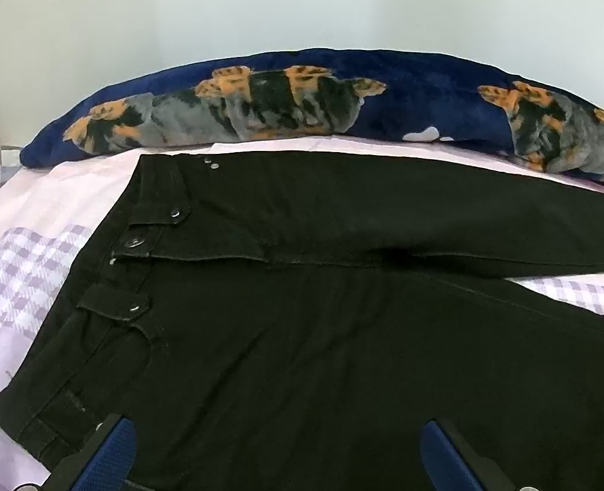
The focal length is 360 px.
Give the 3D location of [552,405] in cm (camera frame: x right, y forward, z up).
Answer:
(18.3, 19.3, -10.2)

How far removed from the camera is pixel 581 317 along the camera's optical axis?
0.256m

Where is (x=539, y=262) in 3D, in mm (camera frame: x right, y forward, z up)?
(235, 303, -5)

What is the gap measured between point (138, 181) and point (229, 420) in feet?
0.968

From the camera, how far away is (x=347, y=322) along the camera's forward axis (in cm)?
24.0

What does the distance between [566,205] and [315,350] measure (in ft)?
1.363

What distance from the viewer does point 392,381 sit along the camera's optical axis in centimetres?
21.0

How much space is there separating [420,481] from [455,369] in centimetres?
8.1

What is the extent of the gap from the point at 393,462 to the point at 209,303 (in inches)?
6.40

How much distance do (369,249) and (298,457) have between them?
0.160 meters

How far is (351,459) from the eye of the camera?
0.172 m

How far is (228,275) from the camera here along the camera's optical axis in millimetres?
268

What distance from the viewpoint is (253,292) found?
25.7 cm

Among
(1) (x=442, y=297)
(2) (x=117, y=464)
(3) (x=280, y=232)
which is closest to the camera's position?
(2) (x=117, y=464)

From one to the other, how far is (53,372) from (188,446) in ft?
0.373

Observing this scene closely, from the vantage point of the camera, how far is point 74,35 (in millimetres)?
482

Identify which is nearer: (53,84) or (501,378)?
(501,378)

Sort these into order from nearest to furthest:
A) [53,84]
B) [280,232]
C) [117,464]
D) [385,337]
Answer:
[117,464], [385,337], [280,232], [53,84]

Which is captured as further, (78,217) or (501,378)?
(78,217)

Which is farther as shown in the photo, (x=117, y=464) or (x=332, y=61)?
(x=332, y=61)

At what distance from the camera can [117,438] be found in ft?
0.268

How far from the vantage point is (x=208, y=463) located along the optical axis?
0.166 meters

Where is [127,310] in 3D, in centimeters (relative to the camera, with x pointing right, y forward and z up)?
(-12.7, 23.9, -4.4)
